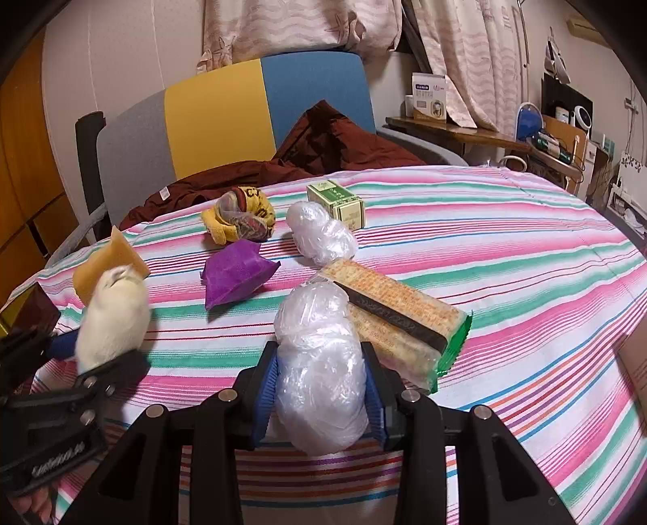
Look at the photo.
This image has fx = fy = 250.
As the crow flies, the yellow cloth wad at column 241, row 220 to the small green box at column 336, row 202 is 8.6 cm.
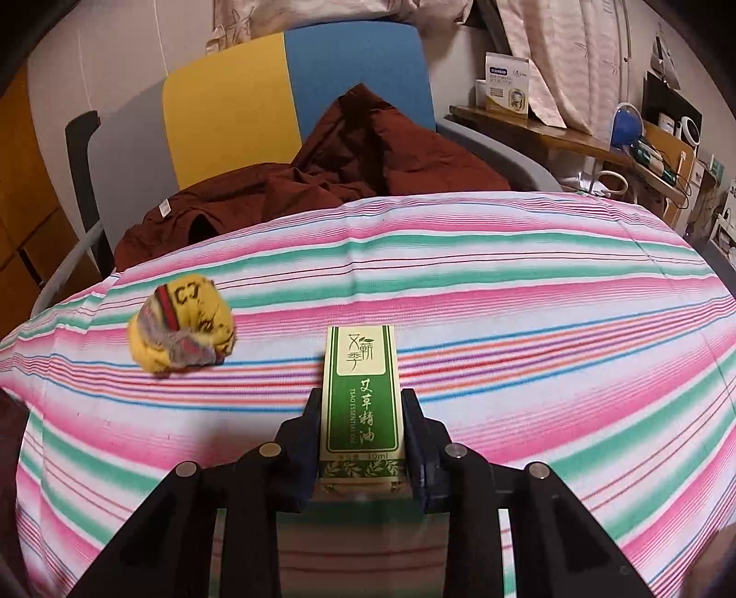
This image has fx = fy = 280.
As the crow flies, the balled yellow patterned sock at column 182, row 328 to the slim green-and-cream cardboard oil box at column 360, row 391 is 10.3 cm.
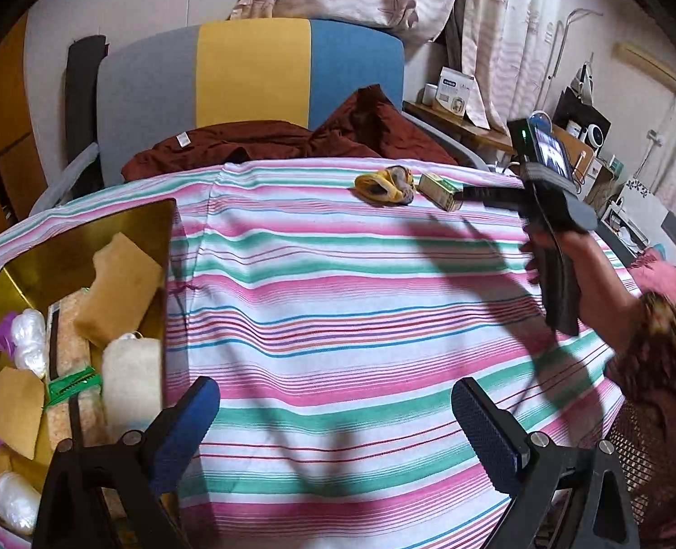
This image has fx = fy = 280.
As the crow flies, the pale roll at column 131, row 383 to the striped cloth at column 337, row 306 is 16.2 cm.
